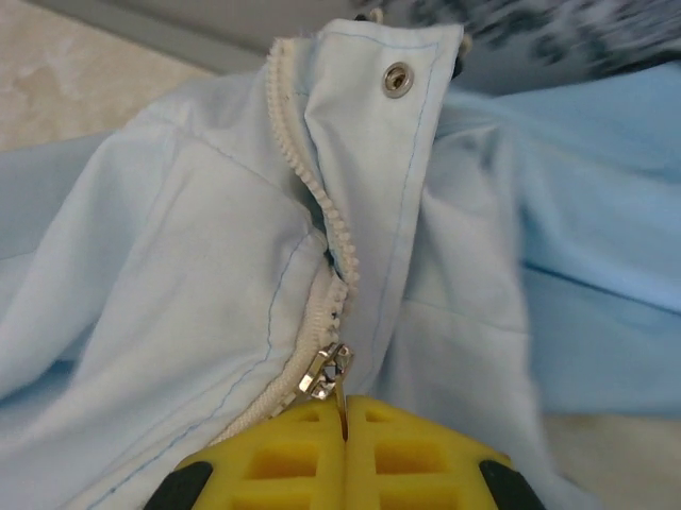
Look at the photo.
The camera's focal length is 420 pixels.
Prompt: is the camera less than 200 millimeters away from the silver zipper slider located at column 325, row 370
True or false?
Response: true

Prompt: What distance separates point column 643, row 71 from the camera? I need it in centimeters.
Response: about 16.9 centimeters

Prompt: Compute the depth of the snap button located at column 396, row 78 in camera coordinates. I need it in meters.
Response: about 0.123 meters

